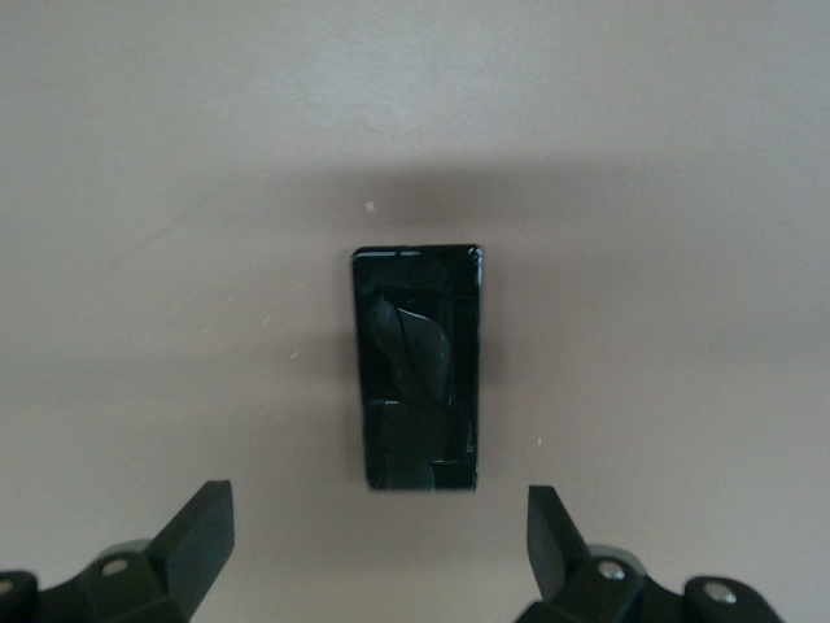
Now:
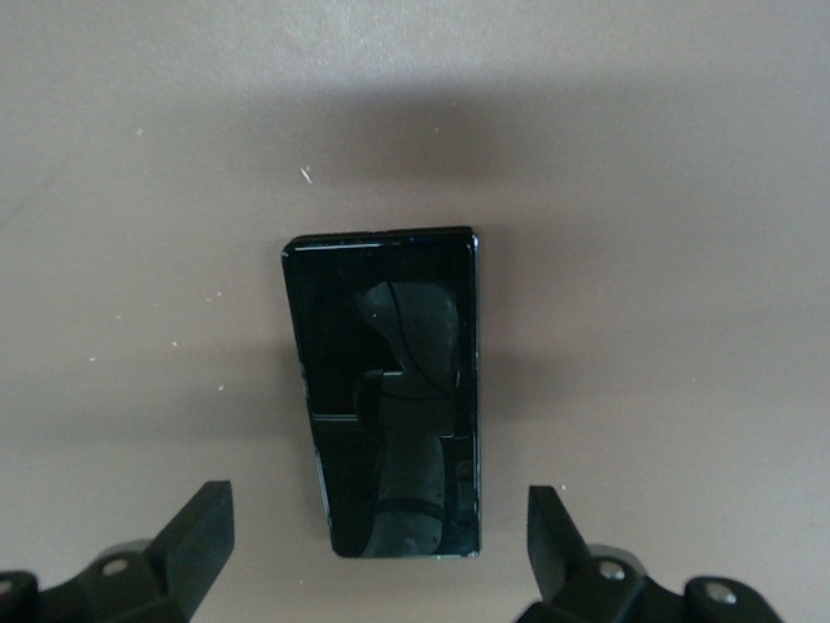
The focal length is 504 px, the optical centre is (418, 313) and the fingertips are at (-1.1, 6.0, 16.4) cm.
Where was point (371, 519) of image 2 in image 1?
[394, 460]
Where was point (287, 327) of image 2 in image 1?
[348, 309]
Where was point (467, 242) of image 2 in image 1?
[474, 254]
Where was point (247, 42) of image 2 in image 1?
[341, 124]
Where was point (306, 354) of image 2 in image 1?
[361, 328]
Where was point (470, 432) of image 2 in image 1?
[470, 393]
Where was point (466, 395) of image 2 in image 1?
[469, 365]
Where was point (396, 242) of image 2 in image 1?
[427, 253]
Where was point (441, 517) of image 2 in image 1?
[445, 458]
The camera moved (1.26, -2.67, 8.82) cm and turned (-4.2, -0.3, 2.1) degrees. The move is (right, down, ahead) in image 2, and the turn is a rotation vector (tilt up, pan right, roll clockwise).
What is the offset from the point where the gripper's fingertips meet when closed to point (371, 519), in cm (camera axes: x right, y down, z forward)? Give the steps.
In image 1: (394, 460)
Lens distortion: small
Corrected for the turn = (394, 460) rotated by (4.2, 0.3, -2.1) degrees = (402, 421)
Disparity in y = 421 - 519 = -98 px
Pixels from centre = 421 - 313 = 108 px
Depth = (focal length × move down - pixels from centre × move ahead) / disparity = (504 × (-2.67) - 108 × 8.82) / (-98) = (-1345.68 - 952.56) / (-98) = -2298.24 / (-98) = 23.5 cm
Right of the camera = (x - centre x) × depth / focal length = (371 - 418) × 23.5 / 504 = -2.2 cm
Down from the camera = (y - centre y) × depth / focal length = (519 - 313) × 23.5 / 504 = 9.6 cm
Offset = (right, down, depth) - fingertips = (-2.2, 9.6, 23.5) - (-1.1, 6.0, 16.4) = (-1.1, 3.6, 7.1) cm
Between the fingers? no
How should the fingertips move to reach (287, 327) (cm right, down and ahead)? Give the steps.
In image 1: (348, 309)
Lens distortion: small
Corrected for the turn = (348, 309) rotated by (4.2, 0.3, -2.1) degrees = (350, 275)
Disparity in x = 350 - 287 = 63 px
Pixels from centre = 350 - 418 = -68 px
Depth = (focal length × move right - pixels from centre × move ahead) / disparity = (504 × 1.26 - (-68) × 8.82) / 63 = (635.04 - (-599.76)) / 63 = 1234.8 / 63 = 19.6 cm
Right of the camera = (x - centre x) × depth / focal length = (287 - 418) × 19.6 / 504 = -5.1 cm
Down from the camera = (y - centre y) × depth / focal length = (327 - 313) × 19.6 / 504 = 0.5 cm
Offset = (right, down, depth) - fingertips = (-5.1, 0.5, 19.6) - (-1.1, 6.0, 16.4) = (-4.0, -5.5, 3.2) cm
Between the fingers? no
